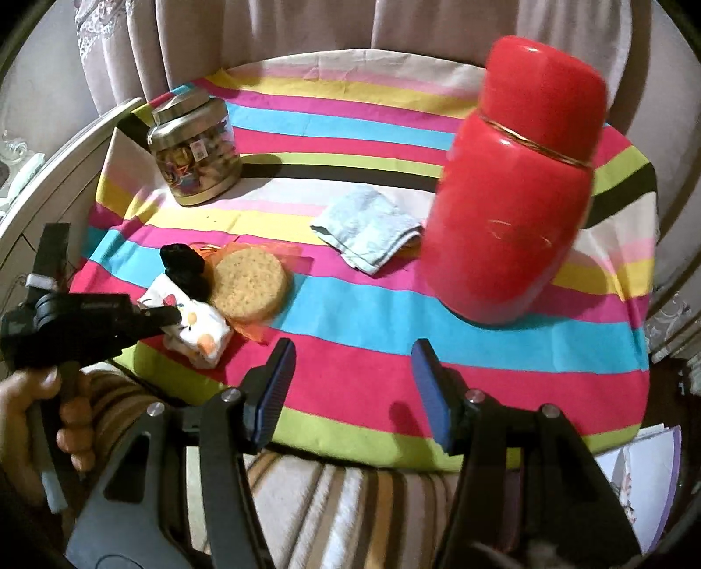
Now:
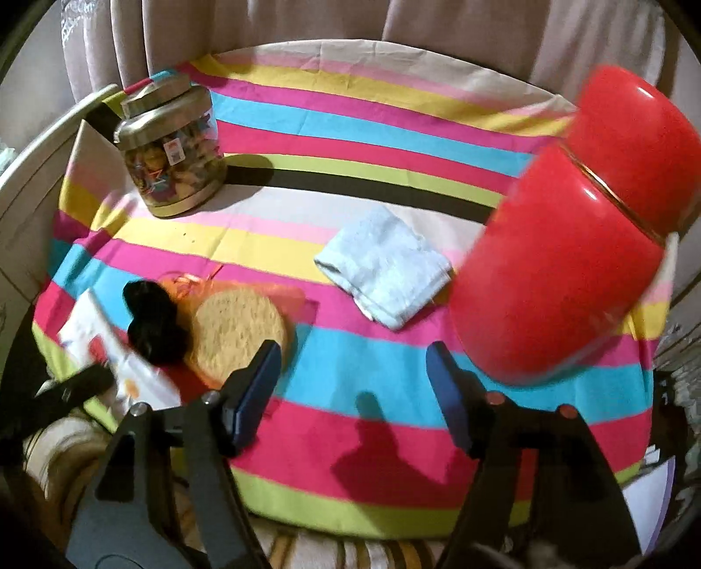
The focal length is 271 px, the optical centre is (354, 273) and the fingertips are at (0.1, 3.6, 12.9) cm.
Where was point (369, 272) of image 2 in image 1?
[351, 230]
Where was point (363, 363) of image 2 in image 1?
[346, 302]
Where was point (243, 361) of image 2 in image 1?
[250, 299]
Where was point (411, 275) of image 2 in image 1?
[384, 231]
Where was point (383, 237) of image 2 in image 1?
[364, 205]
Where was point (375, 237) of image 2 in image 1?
[358, 206]
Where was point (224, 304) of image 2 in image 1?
[238, 259]
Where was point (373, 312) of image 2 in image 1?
[355, 262]
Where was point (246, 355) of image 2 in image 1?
[253, 294]
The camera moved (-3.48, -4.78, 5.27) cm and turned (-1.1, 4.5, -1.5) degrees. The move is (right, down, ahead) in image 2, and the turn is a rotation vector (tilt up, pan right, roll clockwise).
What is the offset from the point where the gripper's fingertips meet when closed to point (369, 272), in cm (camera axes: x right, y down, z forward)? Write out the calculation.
Same point in image 1: (351, 230)
Lens distortion: small
With the camera's turn undone = (351, 230) rotated by (1.1, -4.5, 1.5) degrees = (331, 224)
Disparity in y = 224 - 272 = -48 px
Pixels from centre = 224 - 273 = -49 px
Depth = (focal length * move down - pixels from centre * move ahead) / disparity = (271 * (-4.78) - (-49) * 5.27) / (-48) = (-1295.38 - (-258.23)) / (-48) = -1037.15 / (-48) = 21.6 cm
Right of the camera = (x - centre x) * depth / focal length = (369 - 354) * 21.6 / 271 = 1.2 cm
Down from the camera = (y - centre y) * depth / focal length = (272 - 273) * 21.6 / 271 = -0.1 cm
Offset = (right, down, depth) - fingertips = (1.2, -0.1, 21.6) - (0.1, 3.6, 12.9) = (1.1, -3.7, 8.7) cm
If I closed now, would that point be between the fingertips? no
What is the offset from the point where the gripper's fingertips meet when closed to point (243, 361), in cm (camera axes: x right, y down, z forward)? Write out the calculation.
Same point in image 1: (250, 299)
Lens distortion: too large to triangulate
Depth: about 17.9 cm
Right of the camera: about -8.1 cm
Down from the camera: about 6.5 cm
Offset = (right, down, depth) - fingertips = (-8.1, 6.5, 17.9) - (0.1, 3.6, 12.9) = (-8.2, 2.9, 5.0) cm
If I closed now, would that point be between the fingertips? no
